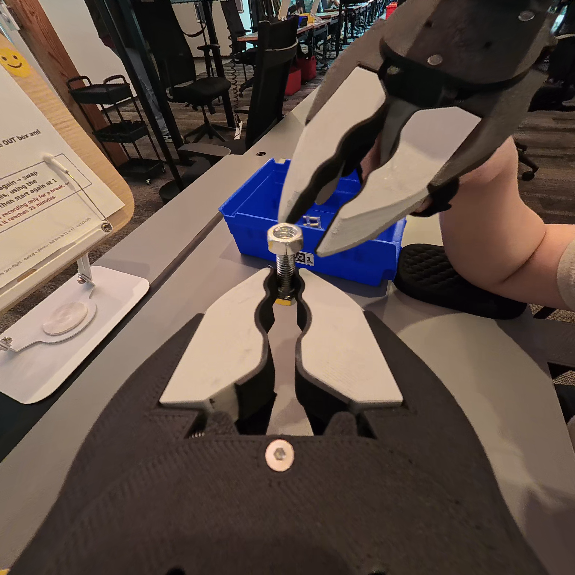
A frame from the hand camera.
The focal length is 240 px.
Let me know the depth of pixel column 499, row 344. Reply in plain English. 32.6 centimetres, roughly.
Is the separation between pixel column 436, row 384 and the camera under 10 centimetres? Write 1 for yes and 0 for no. 1
Estimate the camera's range to pixel column 169, row 130. Reply in plain English. I'd say 220.7 centimetres.
Pixel column 169, row 130 to pixel column 528, row 251, how far? Reply in plain English. Straight line: 273.9 centimetres.
